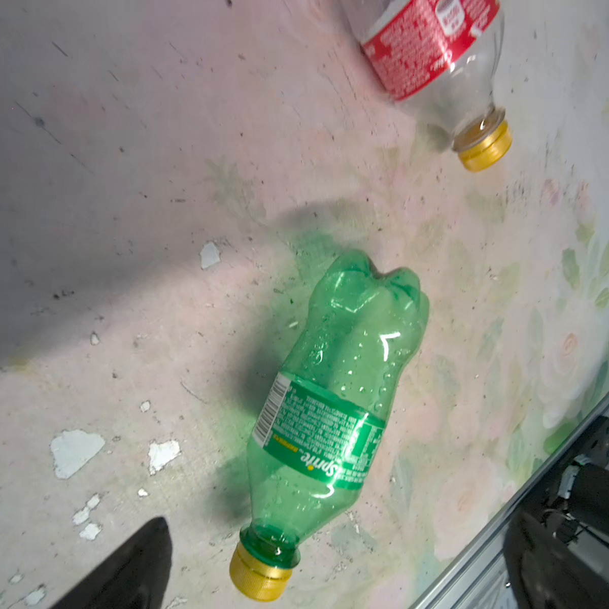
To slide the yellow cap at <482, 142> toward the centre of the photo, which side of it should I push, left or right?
right
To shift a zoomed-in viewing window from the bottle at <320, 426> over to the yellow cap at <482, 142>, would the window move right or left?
right
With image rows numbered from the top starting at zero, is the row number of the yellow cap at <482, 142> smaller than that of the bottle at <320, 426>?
yes
